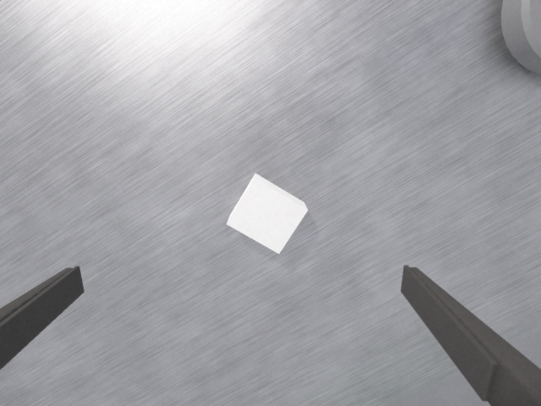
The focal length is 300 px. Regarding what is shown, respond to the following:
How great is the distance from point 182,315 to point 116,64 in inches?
7.96

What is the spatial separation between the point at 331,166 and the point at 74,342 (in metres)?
0.27

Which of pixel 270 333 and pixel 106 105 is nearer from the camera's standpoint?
pixel 106 105

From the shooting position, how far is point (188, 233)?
24.4 centimetres

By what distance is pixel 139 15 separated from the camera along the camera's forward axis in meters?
0.21

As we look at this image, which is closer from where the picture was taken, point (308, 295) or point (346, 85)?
point (346, 85)

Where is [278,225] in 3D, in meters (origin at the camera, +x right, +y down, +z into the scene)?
(0.006, 0.016, 0.220)

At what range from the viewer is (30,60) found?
21.3 centimetres

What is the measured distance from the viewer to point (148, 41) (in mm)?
211

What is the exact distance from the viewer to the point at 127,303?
25.9 cm

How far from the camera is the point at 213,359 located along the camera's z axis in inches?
10.77

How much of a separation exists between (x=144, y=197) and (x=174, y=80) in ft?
0.30

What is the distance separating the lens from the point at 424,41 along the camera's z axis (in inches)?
8.39

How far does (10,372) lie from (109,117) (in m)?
0.25

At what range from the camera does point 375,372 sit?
279mm

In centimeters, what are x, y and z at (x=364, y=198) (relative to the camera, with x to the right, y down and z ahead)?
(7.4, -0.4, 24.0)

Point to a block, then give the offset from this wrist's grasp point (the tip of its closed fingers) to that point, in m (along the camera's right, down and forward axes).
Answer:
(267,213), offset (0.007, -0.017, 0.117)

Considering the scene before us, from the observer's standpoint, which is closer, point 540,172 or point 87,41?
point 87,41
